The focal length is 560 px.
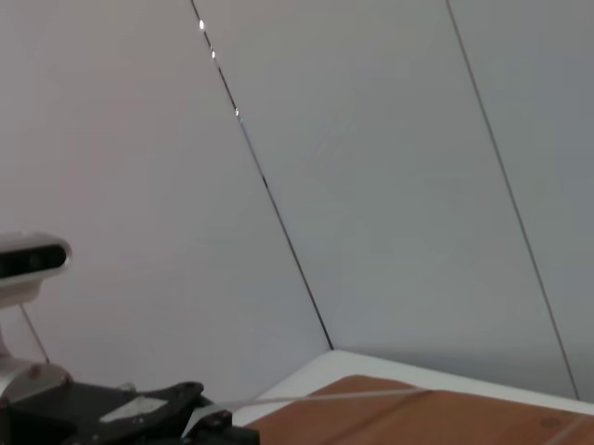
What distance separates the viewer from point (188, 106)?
926 millimetres

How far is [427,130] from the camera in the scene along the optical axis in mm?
683

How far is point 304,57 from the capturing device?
2.620 ft

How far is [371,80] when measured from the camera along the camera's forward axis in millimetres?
721

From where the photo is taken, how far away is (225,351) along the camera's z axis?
0.94m

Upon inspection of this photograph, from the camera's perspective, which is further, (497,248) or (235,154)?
(235,154)

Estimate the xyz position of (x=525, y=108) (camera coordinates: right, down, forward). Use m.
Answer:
(0.228, -0.119, 0.580)

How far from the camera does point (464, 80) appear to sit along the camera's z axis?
0.62m

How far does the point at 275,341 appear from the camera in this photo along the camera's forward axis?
0.98 metres

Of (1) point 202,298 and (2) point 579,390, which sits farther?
(1) point 202,298

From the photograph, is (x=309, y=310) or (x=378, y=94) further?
(x=309, y=310)

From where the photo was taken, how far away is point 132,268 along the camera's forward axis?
874 millimetres

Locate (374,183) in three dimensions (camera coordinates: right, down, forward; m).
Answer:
(0.099, -0.057, 0.785)

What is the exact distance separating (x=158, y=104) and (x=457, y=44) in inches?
19.41

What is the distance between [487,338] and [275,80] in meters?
0.48

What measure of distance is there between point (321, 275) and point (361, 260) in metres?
0.12

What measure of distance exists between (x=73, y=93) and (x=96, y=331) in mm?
358

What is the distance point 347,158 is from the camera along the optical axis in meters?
0.81

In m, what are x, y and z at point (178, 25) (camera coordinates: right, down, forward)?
(-0.203, -0.323, 0.922)

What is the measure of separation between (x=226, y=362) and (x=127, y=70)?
0.49 m

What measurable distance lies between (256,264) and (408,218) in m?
0.32
